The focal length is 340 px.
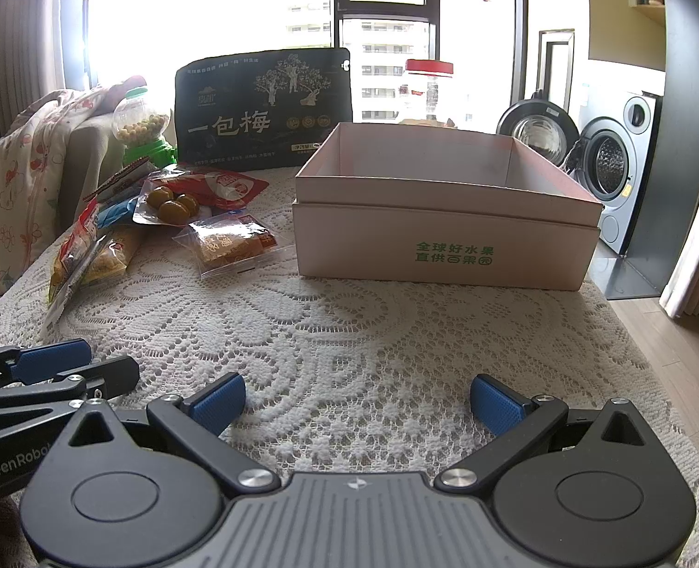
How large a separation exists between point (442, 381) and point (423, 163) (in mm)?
272

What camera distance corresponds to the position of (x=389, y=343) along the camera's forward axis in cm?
17.5

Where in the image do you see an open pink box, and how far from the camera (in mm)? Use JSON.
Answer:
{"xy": [446, 233], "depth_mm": 198}

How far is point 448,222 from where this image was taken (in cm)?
19.4

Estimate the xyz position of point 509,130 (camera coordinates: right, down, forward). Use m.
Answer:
(0.887, -0.867, 1.647)

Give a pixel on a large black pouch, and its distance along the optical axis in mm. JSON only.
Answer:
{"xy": [265, 108], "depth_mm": 397}

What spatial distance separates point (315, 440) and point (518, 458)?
0.091 m

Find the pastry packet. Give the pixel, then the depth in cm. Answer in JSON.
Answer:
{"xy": [233, 247], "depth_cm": 22.6}

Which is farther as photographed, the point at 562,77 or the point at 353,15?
the point at 353,15

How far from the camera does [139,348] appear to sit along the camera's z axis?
173mm

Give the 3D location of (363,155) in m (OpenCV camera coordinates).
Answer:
(0.015, -0.140, 0.357)

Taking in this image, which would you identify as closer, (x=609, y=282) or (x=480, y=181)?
(x=480, y=181)

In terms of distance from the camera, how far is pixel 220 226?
0.800 ft

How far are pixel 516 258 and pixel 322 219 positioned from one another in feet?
0.406

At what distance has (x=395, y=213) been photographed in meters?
0.195

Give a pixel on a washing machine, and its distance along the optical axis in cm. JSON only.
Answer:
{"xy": [617, 168], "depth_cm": 125.3}

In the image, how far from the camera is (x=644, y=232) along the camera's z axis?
113.4 cm

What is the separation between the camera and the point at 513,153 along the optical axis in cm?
33.0

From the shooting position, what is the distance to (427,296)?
208mm

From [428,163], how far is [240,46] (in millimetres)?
2468
